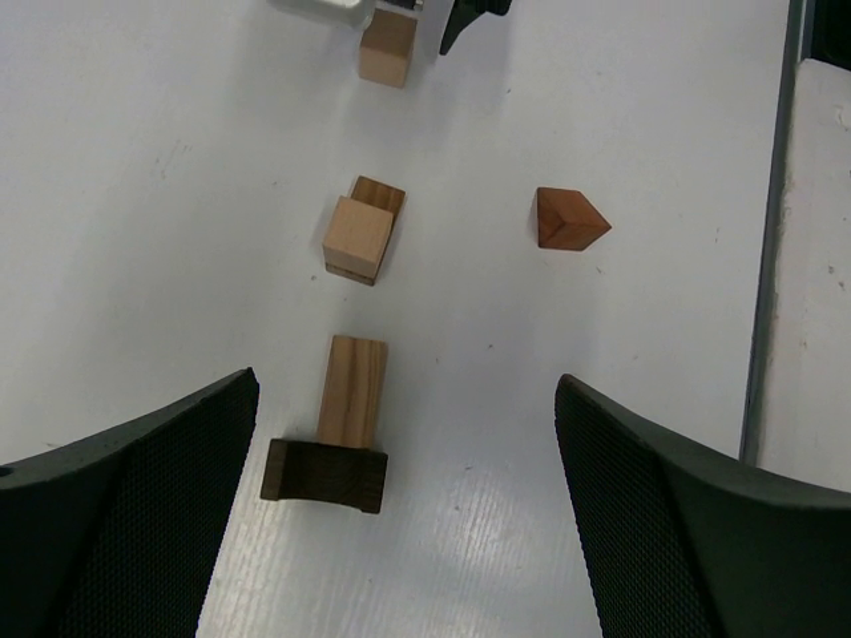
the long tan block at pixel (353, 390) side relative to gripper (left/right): Left.
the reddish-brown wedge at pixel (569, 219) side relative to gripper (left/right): Right.
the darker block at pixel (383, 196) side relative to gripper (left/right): Left.
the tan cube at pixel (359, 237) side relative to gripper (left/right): Left.
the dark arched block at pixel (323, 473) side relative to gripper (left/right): Left.
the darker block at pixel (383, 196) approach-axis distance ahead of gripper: 7 in.
